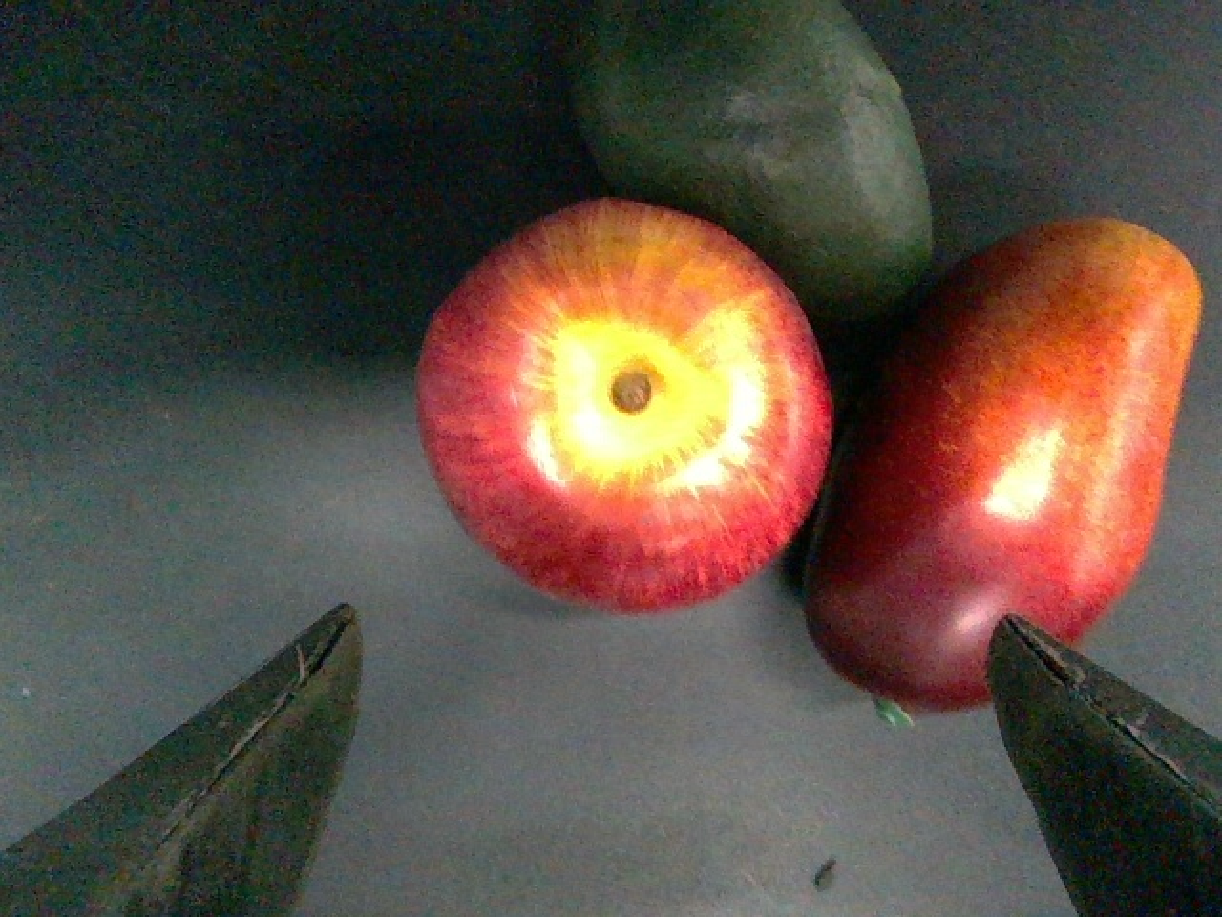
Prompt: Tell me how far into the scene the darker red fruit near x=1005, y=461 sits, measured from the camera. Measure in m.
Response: 0.142 metres.

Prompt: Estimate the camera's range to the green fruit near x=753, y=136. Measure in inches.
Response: 5.4 inches.

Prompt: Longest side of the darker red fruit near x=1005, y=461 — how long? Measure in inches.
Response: 4.3 inches.

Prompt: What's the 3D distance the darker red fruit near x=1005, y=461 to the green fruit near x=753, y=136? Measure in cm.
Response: 7.6 centimetres.

